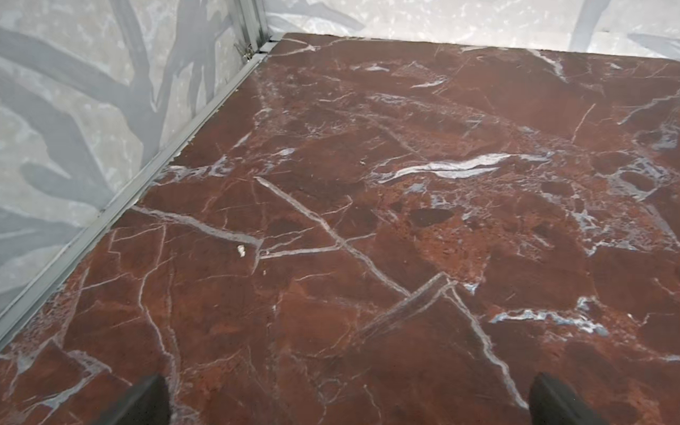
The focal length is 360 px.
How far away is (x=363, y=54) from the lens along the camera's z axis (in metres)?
0.379

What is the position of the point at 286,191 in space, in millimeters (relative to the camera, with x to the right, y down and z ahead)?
(-38, -15, 259)

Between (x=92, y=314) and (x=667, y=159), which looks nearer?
(x=92, y=314)

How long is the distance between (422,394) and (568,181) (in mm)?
171

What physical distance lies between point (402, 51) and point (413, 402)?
321 mm

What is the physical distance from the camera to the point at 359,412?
6.55 inches

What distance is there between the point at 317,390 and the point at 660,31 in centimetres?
45.0

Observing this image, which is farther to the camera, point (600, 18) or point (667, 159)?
point (600, 18)

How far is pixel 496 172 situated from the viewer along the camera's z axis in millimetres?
251

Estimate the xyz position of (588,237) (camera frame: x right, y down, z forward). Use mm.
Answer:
(149, 13, 210)

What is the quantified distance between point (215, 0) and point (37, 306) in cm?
33.9

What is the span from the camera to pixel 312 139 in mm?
294

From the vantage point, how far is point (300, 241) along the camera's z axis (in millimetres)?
230

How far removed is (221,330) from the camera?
19.8cm

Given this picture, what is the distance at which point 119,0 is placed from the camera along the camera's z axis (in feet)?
1.017

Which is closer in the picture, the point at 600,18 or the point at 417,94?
the point at 417,94

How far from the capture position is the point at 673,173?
0.767ft

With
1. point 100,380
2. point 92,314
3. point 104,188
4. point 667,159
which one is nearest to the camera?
point 100,380

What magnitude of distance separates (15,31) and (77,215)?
13.6cm

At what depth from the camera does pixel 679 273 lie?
19.0cm

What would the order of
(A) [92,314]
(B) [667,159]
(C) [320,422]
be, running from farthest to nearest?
(B) [667,159] > (A) [92,314] > (C) [320,422]

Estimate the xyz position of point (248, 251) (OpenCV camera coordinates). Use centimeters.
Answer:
(-5.7, 2.2, 22.9)

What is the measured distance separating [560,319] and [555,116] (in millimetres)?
175
